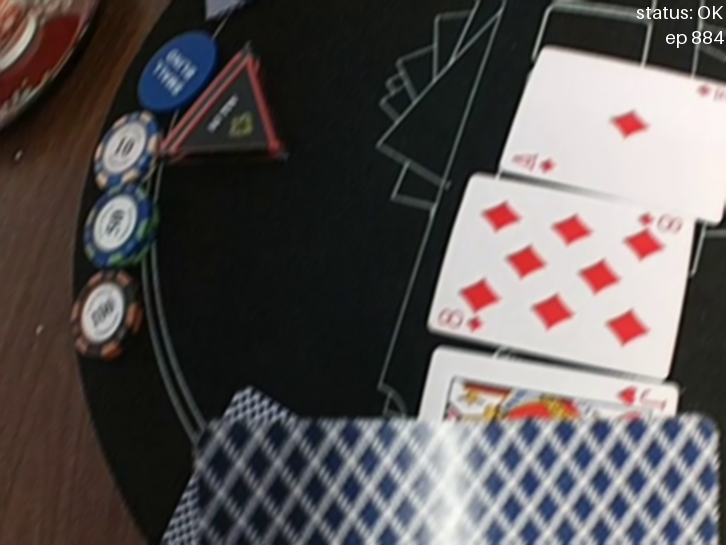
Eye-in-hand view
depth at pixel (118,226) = 277 millimeters
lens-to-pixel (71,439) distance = 266 millimeters
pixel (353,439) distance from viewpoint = 63 millimeters
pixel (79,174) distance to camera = 320 millimeters
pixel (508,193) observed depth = 225 millimeters
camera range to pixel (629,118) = 219 millimeters
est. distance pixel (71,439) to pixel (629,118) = 277 millimeters
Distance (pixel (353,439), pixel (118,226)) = 245 millimeters
